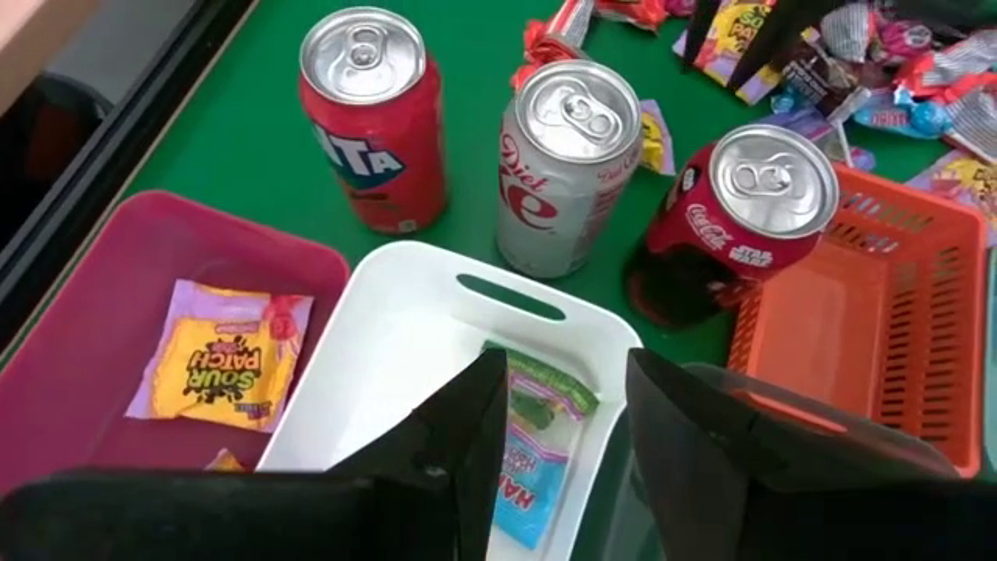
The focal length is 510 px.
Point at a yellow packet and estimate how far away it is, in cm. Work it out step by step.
Location: (218, 366)
Edge pixels: (158, 348), (294, 366)
Span in pixels = √((294 − 158)² + (366 − 348)²) = 137 px
Actual span ≈ 7.6 cm
Depth = focal length × actual span ÷ span in pixels = 510 × 7.6 ÷ 137 = 28.3 cm
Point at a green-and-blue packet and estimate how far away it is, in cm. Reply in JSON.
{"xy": [536, 429], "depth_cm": 26.6}
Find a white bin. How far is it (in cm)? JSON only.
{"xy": [404, 326], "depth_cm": 28.6}
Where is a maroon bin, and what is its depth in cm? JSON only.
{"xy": [94, 312], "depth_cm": 24.9}
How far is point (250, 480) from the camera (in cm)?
3.5
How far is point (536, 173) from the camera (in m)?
0.215
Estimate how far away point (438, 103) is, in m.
0.237
